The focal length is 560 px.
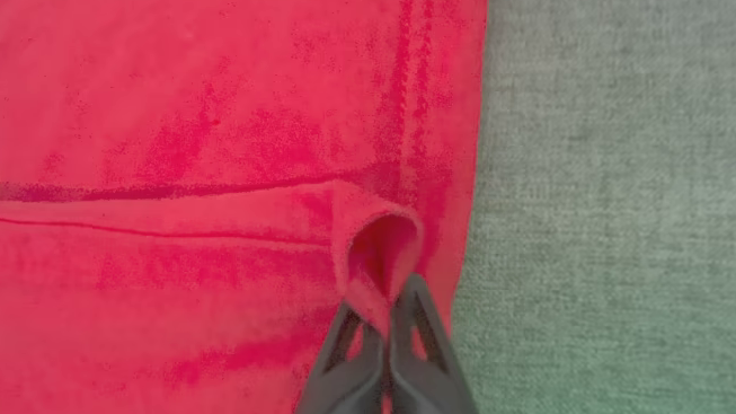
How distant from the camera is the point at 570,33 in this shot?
128 mm

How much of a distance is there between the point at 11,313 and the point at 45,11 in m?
0.09

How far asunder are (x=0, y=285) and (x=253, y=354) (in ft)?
0.24

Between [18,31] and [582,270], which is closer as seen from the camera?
[582,270]

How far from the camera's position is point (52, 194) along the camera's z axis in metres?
0.15

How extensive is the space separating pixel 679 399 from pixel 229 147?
11.3 cm

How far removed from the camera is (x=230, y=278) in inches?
4.89

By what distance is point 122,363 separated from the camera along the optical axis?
0.13 metres

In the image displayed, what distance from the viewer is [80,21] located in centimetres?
16.6

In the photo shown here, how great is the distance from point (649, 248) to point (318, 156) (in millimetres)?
74

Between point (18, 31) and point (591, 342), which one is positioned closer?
point (591, 342)

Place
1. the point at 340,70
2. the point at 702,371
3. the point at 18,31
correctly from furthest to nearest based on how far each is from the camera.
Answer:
the point at 18,31 → the point at 340,70 → the point at 702,371

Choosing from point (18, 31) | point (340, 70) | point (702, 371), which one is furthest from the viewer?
point (18, 31)

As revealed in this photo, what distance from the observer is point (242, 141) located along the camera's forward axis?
0.455 ft

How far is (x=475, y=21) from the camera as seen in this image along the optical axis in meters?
0.13

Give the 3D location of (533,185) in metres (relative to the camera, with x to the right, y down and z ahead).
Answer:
(0.036, -0.005, 0.121)

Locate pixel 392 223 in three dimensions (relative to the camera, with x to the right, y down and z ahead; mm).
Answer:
(5, 3, 107)

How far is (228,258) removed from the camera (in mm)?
126

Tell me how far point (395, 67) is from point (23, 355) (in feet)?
0.38

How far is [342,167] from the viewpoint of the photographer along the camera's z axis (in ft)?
0.41

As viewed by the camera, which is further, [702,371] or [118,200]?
[118,200]

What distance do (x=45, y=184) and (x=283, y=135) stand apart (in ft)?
0.23

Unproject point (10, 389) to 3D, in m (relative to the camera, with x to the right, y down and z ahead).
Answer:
(-0.091, 0.046, 0.141)
